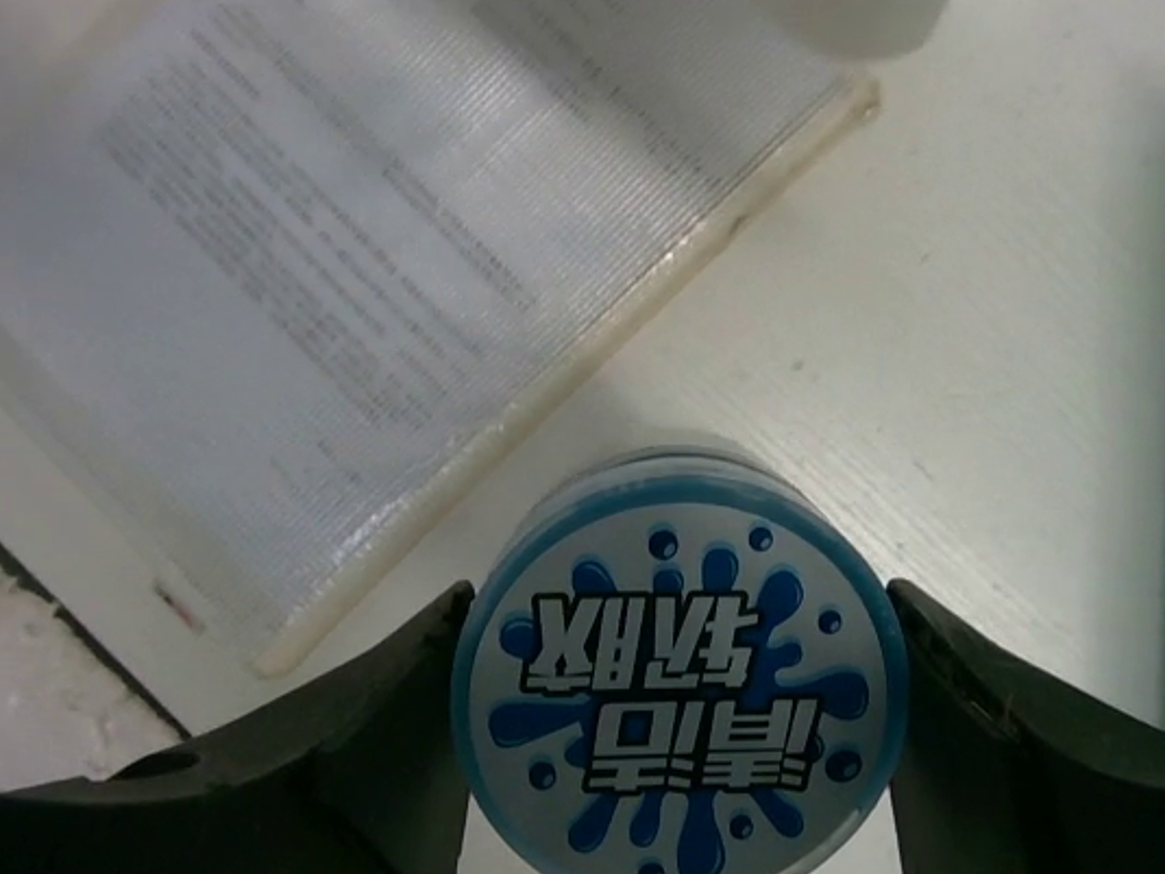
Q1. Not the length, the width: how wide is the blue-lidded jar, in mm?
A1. 59 mm

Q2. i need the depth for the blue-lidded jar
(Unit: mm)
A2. 110 mm

